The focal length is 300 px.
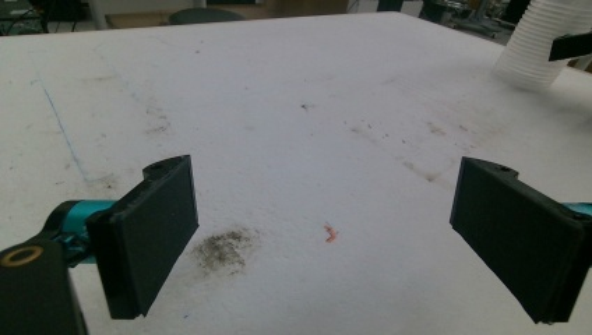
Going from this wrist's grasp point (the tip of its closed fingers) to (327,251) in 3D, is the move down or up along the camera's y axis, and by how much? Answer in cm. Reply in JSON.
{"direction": "down", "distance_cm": 3.5}

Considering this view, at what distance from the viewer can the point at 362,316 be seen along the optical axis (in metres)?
0.13

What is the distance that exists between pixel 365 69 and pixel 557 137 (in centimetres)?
20.4

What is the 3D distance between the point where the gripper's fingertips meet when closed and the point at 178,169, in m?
0.05

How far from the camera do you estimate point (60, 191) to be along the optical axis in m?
0.16

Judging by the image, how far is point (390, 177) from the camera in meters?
0.21

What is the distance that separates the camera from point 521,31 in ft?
1.21

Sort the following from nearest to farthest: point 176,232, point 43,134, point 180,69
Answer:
point 176,232, point 43,134, point 180,69

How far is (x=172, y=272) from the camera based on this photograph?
13.3cm

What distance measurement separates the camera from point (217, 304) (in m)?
0.12

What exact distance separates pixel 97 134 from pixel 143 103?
0.05 metres

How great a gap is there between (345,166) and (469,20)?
364.0 cm

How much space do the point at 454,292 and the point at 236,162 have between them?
14.1cm

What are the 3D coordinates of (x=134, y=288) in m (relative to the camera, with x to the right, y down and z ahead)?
(-0.035, 0.026, 0.065)

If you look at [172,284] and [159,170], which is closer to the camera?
[159,170]

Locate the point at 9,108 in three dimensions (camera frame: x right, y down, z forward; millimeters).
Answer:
(-202, -42, 211)

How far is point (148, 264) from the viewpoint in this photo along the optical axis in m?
0.07

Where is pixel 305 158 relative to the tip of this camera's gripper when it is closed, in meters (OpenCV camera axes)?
(-0.003, -0.014, 0.097)

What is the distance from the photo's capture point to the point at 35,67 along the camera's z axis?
26.1 cm

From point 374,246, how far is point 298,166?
0.237ft

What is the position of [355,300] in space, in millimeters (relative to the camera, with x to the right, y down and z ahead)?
(26, 59, 135)

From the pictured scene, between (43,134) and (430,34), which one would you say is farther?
(430,34)

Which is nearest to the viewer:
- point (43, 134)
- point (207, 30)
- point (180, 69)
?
point (43, 134)

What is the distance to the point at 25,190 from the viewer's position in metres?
0.16

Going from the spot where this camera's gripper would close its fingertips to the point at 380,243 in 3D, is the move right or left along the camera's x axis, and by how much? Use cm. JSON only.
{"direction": "right", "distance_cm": 3.5}

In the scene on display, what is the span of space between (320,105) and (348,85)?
6.2cm

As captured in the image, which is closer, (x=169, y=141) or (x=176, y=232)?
(x=176, y=232)
